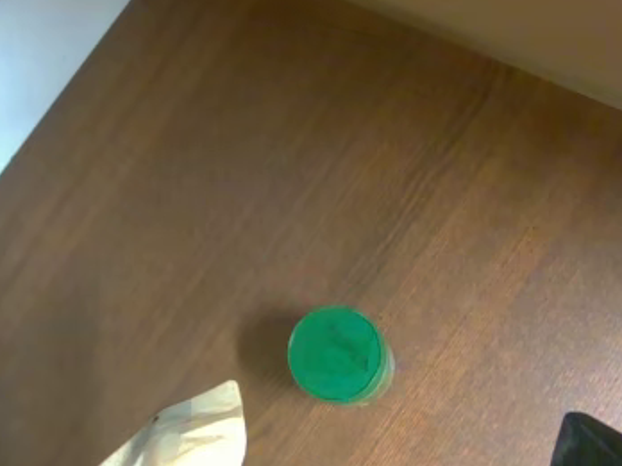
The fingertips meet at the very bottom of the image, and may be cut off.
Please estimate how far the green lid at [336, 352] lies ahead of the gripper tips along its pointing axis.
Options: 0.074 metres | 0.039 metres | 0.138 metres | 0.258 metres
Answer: 0.258 metres
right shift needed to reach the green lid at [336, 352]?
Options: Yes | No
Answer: Yes
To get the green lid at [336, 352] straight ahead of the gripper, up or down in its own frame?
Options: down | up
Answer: down
